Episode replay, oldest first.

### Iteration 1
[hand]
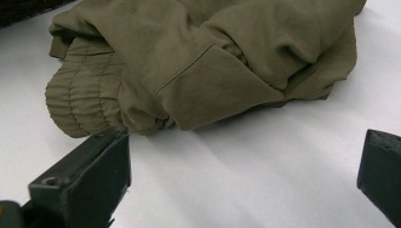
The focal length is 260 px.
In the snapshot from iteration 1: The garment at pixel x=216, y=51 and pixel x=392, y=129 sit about thirteen centimetres from each other.
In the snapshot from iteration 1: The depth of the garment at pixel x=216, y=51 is fourteen centimetres.

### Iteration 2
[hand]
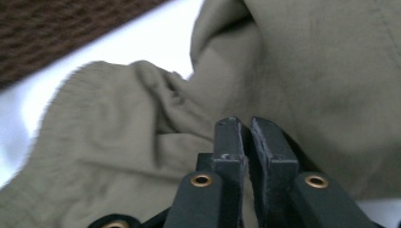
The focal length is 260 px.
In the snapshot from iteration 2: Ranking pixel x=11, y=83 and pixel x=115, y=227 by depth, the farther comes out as pixel x=11, y=83.
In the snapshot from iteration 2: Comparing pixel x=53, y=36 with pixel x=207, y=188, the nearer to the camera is pixel x=207, y=188.
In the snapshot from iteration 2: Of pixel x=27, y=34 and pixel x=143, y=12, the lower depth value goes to pixel x=27, y=34.
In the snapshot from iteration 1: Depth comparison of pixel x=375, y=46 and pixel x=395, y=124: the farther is pixel x=375, y=46.
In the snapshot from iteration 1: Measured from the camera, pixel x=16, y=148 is twenty-one centimetres away.
